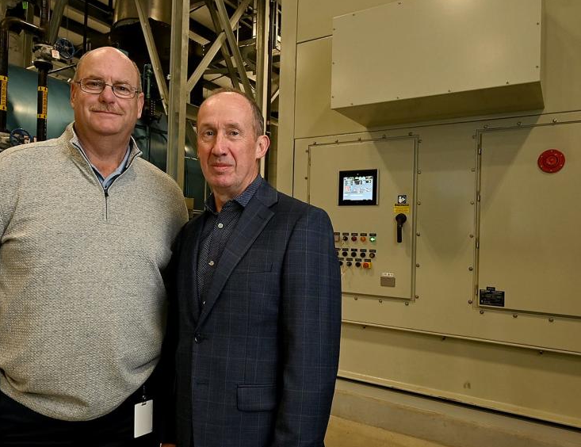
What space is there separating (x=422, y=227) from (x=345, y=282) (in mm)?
607

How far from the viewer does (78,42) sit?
25.5ft

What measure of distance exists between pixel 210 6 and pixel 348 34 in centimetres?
241

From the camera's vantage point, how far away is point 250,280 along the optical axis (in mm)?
938

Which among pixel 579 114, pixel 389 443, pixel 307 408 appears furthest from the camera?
pixel 389 443

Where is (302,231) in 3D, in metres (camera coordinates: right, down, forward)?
(0.03, 0.02, 0.93)

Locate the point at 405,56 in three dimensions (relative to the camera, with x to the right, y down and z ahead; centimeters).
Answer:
(59, -84, 201)

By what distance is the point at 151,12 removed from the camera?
4.59m

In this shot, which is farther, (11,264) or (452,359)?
(452,359)

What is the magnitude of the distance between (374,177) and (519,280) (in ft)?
3.31

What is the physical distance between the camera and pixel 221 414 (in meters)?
0.93

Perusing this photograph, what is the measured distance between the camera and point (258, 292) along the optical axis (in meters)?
0.93

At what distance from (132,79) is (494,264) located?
71.3 inches

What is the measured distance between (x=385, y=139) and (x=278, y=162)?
830mm

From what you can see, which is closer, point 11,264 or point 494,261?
point 11,264

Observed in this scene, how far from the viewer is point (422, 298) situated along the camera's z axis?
2285 millimetres

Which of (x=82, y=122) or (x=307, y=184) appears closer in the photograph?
(x=82, y=122)

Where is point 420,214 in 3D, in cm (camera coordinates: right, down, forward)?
(76, -5, 230)

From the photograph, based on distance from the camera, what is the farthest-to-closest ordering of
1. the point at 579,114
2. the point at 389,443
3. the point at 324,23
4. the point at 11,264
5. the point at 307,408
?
the point at 324,23, the point at 389,443, the point at 579,114, the point at 11,264, the point at 307,408

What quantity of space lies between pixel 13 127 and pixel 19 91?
352 millimetres

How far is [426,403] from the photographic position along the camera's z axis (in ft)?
7.40

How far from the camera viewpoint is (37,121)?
3959 millimetres

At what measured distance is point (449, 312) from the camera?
2.19 metres
